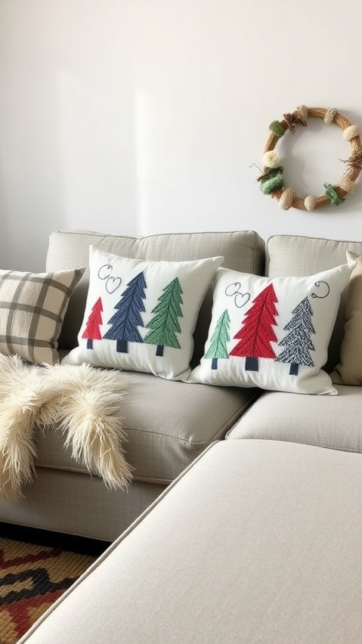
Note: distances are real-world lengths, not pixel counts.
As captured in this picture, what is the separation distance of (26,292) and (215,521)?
1.25 metres

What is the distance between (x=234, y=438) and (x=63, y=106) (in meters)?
1.78

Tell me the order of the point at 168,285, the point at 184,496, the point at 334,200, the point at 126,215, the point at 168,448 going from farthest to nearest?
the point at 126,215 → the point at 334,200 → the point at 168,285 → the point at 168,448 → the point at 184,496

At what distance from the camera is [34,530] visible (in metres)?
1.83

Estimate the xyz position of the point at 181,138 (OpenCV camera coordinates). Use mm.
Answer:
(0, -728, 2570)

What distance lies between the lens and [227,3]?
2.40 meters

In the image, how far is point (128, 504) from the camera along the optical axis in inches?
63.6

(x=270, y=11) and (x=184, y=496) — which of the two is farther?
(x=270, y=11)

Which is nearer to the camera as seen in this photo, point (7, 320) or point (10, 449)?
point (10, 449)

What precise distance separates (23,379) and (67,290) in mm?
449

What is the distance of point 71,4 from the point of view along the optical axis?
264cm

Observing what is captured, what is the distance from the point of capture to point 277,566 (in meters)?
0.93

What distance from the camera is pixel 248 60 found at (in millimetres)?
2413

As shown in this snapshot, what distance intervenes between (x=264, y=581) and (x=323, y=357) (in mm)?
976

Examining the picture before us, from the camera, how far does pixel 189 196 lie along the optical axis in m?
2.60

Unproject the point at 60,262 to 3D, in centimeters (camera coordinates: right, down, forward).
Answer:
(-43, -21, 232)

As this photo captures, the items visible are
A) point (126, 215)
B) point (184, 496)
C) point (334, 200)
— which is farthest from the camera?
point (126, 215)

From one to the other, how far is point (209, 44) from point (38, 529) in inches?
71.6

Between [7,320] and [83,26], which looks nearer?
[7,320]

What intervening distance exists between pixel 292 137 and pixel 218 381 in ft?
3.49

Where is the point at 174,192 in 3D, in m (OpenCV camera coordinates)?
(-0.03, -0.52, 2.62)

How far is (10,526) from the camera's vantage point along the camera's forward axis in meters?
1.87

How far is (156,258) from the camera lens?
218cm
